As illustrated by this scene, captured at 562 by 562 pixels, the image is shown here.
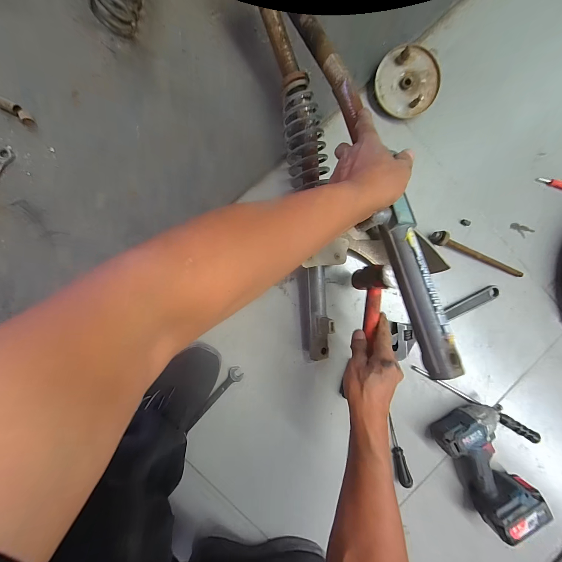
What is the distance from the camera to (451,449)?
50.4 centimetres

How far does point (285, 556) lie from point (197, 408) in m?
0.353

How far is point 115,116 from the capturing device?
48.1 cm

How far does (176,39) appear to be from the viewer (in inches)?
19.39

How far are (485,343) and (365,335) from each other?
1.173 feet

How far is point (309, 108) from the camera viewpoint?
0.465 meters

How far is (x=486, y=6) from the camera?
1.871 ft

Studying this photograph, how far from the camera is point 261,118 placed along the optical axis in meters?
0.498

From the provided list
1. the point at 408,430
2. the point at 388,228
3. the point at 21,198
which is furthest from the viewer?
the point at 408,430

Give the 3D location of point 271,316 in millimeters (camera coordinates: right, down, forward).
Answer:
(-20, 72, 520)

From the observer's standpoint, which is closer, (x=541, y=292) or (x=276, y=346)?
(x=276, y=346)

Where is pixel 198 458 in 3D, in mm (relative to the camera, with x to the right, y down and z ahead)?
(-161, 345, 494)

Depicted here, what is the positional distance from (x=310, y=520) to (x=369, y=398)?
362 millimetres

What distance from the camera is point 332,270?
518mm

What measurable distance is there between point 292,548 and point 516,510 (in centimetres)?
45.1

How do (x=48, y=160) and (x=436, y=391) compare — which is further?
(x=436, y=391)

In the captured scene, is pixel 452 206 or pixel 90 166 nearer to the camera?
pixel 90 166

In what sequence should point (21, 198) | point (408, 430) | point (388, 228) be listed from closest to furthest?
point (388, 228) < point (21, 198) < point (408, 430)

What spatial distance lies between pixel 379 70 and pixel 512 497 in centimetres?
90.0

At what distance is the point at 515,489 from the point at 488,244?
1.665ft

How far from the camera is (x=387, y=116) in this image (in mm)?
542

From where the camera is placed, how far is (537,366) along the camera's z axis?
0.595 meters

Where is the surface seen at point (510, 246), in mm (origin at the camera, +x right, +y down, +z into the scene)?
(524, -78, 578)
